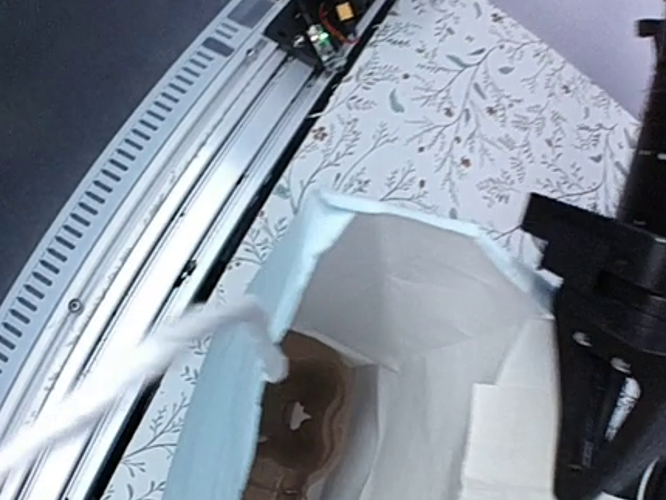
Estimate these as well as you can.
How far from the camera would you say the surface at (x=56, y=229) is?
[A] 373 millimetres [B] 616 millimetres
[A]
Tell me the distance between the surface at (x=547, y=146) and the surface at (x=112, y=497).
[A] 549 millimetres [B] 293 millimetres [C] 156 millimetres
[A]
What's the depth to the surface at (x=581, y=28)?
[A] 311 millimetres [B] 626 millimetres
[B]
The surface at (x=68, y=84) vs the surface at (x=256, y=25), which is nearer the lens?
[A] the surface at (x=256, y=25) [B] the surface at (x=68, y=84)
[B]
